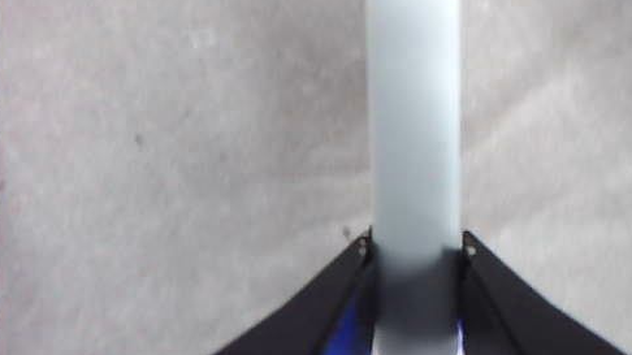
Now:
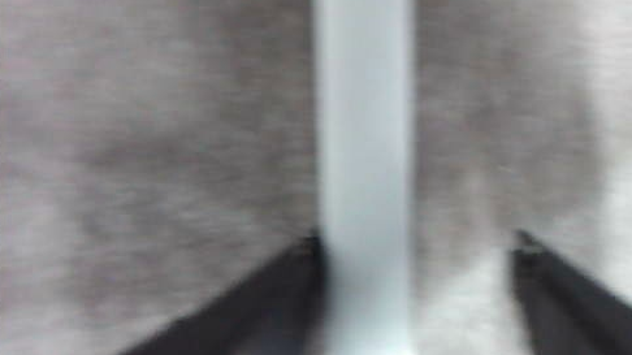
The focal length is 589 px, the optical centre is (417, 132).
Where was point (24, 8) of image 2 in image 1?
[256, 136]
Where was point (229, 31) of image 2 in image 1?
[328, 119]
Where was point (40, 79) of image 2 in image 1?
[269, 159]
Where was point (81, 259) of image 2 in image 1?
[303, 218]
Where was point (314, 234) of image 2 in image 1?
on the gripper
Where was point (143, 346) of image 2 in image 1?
on the gripper
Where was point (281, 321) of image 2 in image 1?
on the gripper
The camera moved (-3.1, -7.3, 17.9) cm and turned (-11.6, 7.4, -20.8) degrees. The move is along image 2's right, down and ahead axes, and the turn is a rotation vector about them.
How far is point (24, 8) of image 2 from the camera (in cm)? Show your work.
In image 1: (256, 136)
Lens distortion: small
Corrected for the turn = (256, 136) rotated by (11.6, -7.4, 20.8) degrees = (198, -62)
Disparity in x = 198 − 24 = 174 px
Pixels from centre = 198 − 417 = -219 px
Depth = (focal length × move right − pixels from centre × move ahead) ÷ disparity = (589 × (-3.1) − (-219) × 17.9) ÷ 174 = (-1825.9 − (-3920.1)) ÷ 174 = 2094.2 ÷ 174 = 12.0 cm
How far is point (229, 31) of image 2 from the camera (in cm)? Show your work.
In image 1: (328, 119)
Lens distortion: small
Corrected for the turn = (328, 119) rotated by (11.6, -7.4, 20.8) degrees = (279, -49)
Disparity in y = -49 − 31 = -80 px
Pixels from centre = -49 − 132 = -181 px
Depth = (focal length × move down − pixels from centre × move ahead) ÷ disparity = (589 × (-7.3) − (-181) × 17.9) ÷ (-80) = (-4299.7 − (-3239.9)) ÷ (-80) = -1059.8 ÷ (-80) = 13.2 cm
